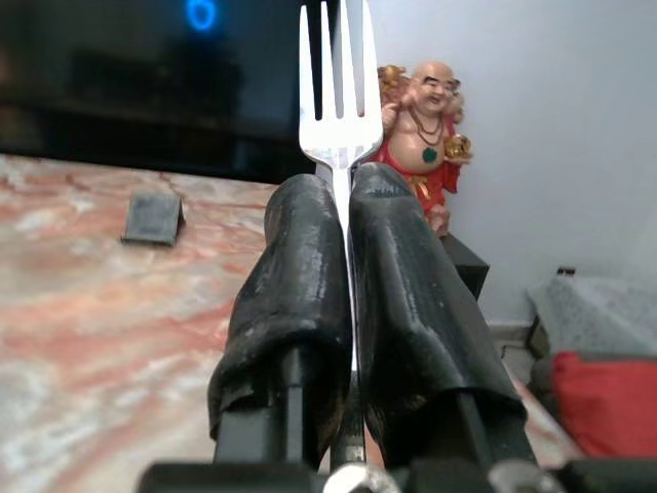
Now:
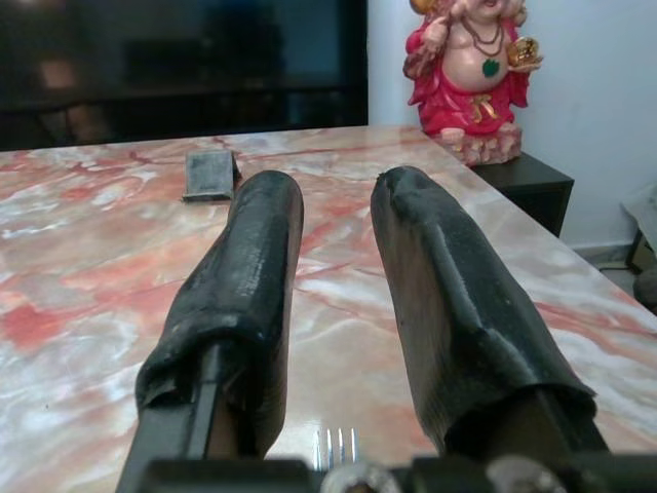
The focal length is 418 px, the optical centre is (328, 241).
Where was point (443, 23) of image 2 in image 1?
[394, 108]
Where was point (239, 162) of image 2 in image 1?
[185, 207]
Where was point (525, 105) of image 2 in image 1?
[454, 191]
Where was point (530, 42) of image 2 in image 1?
[464, 140]
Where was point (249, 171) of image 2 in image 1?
[194, 218]
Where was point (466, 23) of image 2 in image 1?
[413, 112]
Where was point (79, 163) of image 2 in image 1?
[5, 177]
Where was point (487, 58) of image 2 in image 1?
[427, 146]
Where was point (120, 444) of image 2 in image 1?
out of view
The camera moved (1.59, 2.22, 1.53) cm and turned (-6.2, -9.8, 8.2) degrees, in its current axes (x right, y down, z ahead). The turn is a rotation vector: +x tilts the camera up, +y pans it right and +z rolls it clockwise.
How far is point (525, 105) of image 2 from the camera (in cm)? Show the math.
Same point in image 1: (454, 191)
Lens distortion: small
With the camera's turn undone = (454, 191) rotated by (6.2, 9.8, -8.2) degrees = (528, 114)
Shift in y = 114 − 105 = 9 px, too small to triangulate
Depth by eye ≈ 103.4 cm
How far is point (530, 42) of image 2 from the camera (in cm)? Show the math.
Same point in image 1: (464, 140)
Lens distortion: small
With the camera's turn undone = (464, 140) rotated by (6.2, 9.8, -8.2) degrees = (534, 55)
Shift in y = 55 − 42 = 13 px
Pixels from centre = 55 − 241 = -186 px
Depth = (focal length × move down − pixels from centre × move ahead) ÷ shift = (418 × 2.22 − (-186) × 1.53) ÷ 13 = (927.96 − (-284.58)) ÷ 13 = 1212.54 ÷ 13 = 93.3 cm
